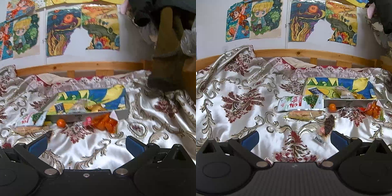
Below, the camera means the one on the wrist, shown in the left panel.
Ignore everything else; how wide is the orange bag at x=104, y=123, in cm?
Measured across, the orange bag at x=104, y=123 comes to 5.5cm.

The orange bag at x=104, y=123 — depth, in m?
Along the camera's viewing axis, the orange bag at x=104, y=123 is 0.356m out.

